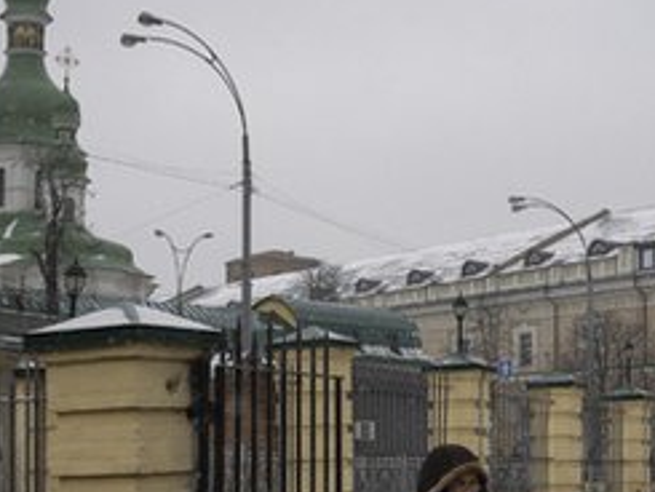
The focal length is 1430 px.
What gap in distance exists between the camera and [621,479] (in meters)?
21.7

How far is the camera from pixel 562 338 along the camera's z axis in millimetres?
69898

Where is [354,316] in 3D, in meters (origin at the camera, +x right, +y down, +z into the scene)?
(0.88, 2.31, 46.46)

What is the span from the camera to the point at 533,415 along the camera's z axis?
783 inches

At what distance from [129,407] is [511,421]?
1217cm

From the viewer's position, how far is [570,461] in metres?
20.0

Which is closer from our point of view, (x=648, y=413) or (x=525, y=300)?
(x=648, y=413)

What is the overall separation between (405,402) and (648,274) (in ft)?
162

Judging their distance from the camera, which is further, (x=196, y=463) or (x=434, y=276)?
(x=434, y=276)

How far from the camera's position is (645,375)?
190 ft

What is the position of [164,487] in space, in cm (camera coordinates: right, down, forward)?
(-92, 137, 811)

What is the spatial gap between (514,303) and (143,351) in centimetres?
6484

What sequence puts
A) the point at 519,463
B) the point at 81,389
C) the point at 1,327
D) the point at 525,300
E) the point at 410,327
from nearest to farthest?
the point at 81,389
the point at 519,463
the point at 1,327
the point at 410,327
the point at 525,300

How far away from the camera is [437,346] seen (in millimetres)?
75967

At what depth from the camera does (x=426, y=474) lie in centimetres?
590

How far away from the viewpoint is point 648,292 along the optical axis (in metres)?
66.5

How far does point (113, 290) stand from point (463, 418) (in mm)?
56480

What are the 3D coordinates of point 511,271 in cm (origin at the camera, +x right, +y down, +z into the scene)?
(952, 130, 7324)

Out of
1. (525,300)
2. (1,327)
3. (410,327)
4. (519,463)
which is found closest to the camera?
(519,463)

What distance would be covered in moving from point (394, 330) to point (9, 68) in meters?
38.2

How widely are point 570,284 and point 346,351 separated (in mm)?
55814

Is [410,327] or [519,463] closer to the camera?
[519,463]

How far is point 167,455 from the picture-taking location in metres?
8.13
